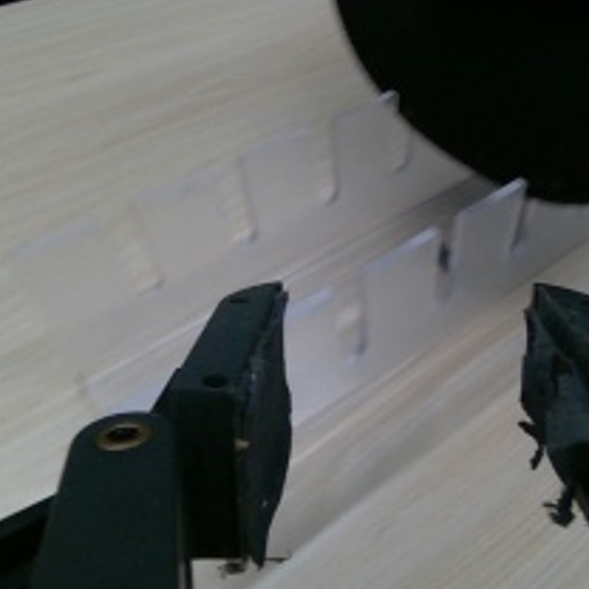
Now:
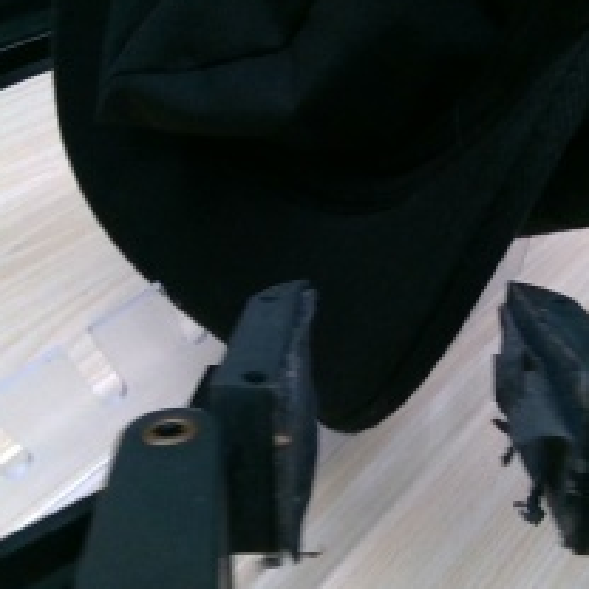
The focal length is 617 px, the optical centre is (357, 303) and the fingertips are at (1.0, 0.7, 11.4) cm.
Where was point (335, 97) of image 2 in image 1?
out of view
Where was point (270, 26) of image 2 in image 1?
out of view
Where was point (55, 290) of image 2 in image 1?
[243, 127]
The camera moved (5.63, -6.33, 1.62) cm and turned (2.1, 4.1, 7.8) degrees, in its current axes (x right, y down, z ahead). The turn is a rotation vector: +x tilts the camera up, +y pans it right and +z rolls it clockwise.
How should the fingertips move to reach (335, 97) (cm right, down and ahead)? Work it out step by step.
Same point in image 1: out of view, so can't triangulate
Depth by eye ≈ 14.7 cm
Right of the camera = (x - centre x) · depth / focal length = (335 - 357) · 14.7 / 617 = -0.5 cm
Down from the camera = (y - centre y) · depth / focal length = (97 - 303) · 14.7 / 617 = -4.9 cm
From the fingertips = (right, down, depth) - fingertips = (-0.5, -4.9, 14.7) - (1.0, 0.7, 11.4) = (-1.5, -5.6, 3.3) cm
Between the fingers? no
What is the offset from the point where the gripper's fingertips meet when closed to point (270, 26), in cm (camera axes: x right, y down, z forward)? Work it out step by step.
Same point in image 1: out of view, so can't triangulate
Depth by eye ≈ 15.1 cm
Right of the camera = (x - centre x) · depth / focal length = (270 - 357) · 15.1 / 617 = -2.1 cm
Down from the camera = (y - centre y) · depth / focal length = (26 - 303) · 15.1 / 617 = -6.8 cm
From the fingertips = (right, down, depth) - fingertips = (-2.1, -6.8, 15.1) - (1.0, 0.7, 11.4) = (-3.1, -7.5, 3.7) cm
Between the fingers? no
